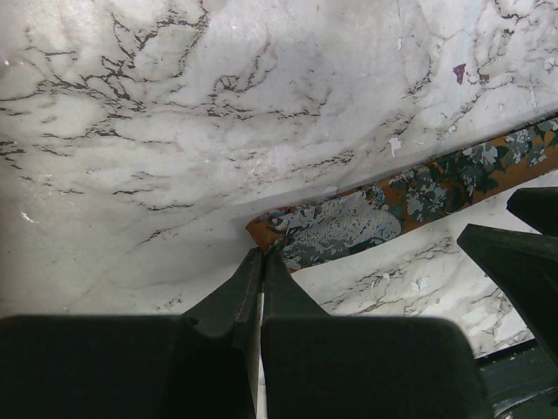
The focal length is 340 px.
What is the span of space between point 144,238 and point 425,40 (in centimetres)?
14.8

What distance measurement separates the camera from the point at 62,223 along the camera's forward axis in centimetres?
12.4

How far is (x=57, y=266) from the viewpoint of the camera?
12.9 centimetres

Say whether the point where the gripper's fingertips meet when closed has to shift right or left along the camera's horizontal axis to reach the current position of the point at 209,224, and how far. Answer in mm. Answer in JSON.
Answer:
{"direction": "left", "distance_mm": 24}

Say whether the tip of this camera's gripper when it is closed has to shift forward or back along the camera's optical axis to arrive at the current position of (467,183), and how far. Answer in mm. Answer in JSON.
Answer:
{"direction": "forward", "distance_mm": 21}

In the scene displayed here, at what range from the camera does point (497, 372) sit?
29.1 centimetres

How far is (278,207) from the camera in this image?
0.154 m

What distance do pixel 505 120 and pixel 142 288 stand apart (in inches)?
8.01

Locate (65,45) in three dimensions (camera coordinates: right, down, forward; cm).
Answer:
(-6.7, -5.2, 10.5)

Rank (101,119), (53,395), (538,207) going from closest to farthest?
(53,395) < (101,119) < (538,207)

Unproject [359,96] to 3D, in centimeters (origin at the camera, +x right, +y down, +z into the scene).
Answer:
(3.4, -5.1, 14.8)

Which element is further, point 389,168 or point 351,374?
point 389,168

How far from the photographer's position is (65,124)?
11.3 centimetres

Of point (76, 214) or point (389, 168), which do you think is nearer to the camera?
point (76, 214)

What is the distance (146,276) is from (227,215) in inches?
1.68

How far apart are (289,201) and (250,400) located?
0.093m

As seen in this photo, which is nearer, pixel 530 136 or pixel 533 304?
pixel 533 304

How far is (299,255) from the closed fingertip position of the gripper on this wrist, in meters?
0.015

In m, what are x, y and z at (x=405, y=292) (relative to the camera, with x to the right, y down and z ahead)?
(0.076, 0.048, 0.209)

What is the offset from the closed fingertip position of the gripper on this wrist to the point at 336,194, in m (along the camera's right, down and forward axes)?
(0.033, -0.028, 0.014)

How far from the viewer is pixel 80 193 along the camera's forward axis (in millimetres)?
123

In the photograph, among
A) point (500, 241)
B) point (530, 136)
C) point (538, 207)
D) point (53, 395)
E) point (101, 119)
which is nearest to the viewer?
point (53, 395)

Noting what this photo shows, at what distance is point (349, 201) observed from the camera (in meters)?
0.153

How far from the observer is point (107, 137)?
119 millimetres

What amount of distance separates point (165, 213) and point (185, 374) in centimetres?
10.5

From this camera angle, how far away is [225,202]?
5.68 inches

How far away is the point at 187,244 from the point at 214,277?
0.070 feet
